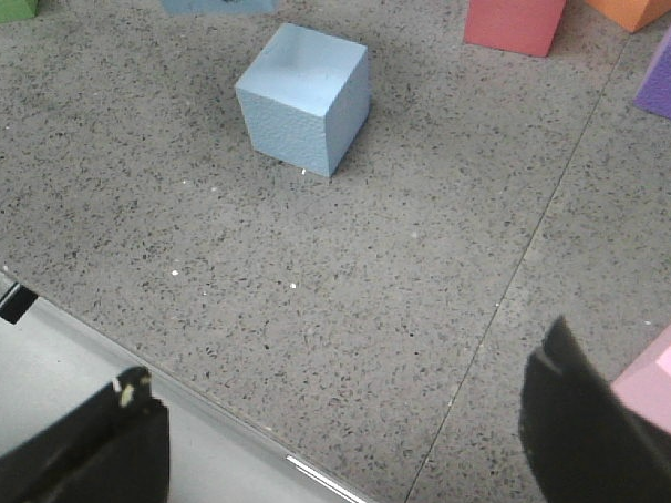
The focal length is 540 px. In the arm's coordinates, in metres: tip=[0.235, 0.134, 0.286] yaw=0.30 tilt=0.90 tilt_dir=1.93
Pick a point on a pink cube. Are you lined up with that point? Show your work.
Pink cube: at (650, 387)
Where the gripper would land if it went straight down: (371, 502)
Gap right in the image ≈ 0.125 m
Gap up in the image ≈ 0.040 m
Image right, in the arm's axes = (cos(yaw), sin(yaw)) = (cos(0.30), sin(0.30)) = (0.955, 0.296)
Image up, in the arm's axes = (-sin(yaw), cos(yaw)) = (-0.296, 0.955)
Move = gap right * image right + gap up * image up = 0.125 * (0.955, 0.296) + 0.040 * (-0.296, 0.955) = (0.108, 0.075) m
New position = tip + move = (0.235, 0.134) + (0.108, 0.075) = (0.343, 0.209) m
Distance to move = sqrt(0.108^2 + 0.075^2) = 0.131 m
Lined up (within 0.02 m)? 0.131 >= 0.02, so no
